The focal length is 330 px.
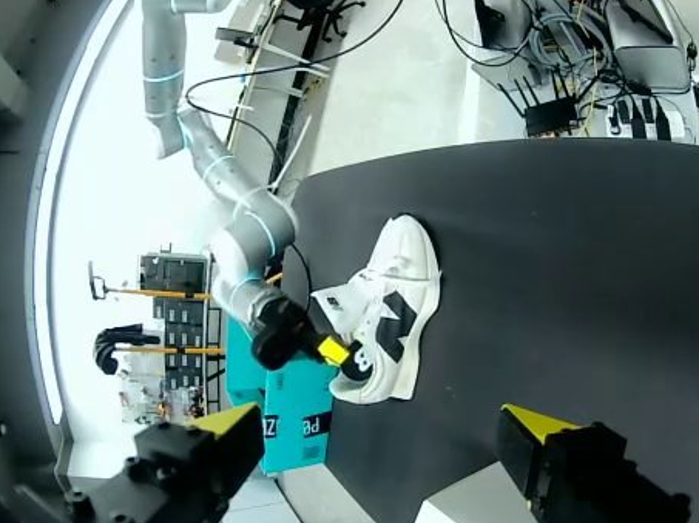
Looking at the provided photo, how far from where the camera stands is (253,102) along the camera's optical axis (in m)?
3.173

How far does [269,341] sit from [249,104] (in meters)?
3.391

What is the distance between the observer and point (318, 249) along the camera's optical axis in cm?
78.7

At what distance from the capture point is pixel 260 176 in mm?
3364

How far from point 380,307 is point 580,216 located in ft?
0.925

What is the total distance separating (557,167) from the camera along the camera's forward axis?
1.018ft

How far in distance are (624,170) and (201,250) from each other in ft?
11.085

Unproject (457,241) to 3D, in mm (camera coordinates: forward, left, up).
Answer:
(431, -148, 29)

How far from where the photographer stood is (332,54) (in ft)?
9.361

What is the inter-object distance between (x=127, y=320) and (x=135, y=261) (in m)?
0.581

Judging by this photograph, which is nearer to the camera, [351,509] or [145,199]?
[351,509]

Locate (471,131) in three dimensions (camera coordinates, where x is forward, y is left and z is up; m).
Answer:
(1.353, -0.549, 0.617)

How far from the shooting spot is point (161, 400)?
9.734ft

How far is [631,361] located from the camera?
0.214 metres

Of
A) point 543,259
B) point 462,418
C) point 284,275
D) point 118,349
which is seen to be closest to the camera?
point 543,259

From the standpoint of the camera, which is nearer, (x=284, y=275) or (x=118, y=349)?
(x=284, y=275)

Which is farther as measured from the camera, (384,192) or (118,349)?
(118,349)

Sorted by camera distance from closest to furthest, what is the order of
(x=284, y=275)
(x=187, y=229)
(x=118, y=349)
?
(x=284, y=275), (x=118, y=349), (x=187, y=229)

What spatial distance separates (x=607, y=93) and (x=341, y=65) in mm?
2475

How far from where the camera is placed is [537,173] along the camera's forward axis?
0.334 metres

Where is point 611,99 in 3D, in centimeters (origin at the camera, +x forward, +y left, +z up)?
(68.7, -80.9, 55.5)

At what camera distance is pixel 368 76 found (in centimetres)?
220.4

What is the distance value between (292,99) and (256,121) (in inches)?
19.85
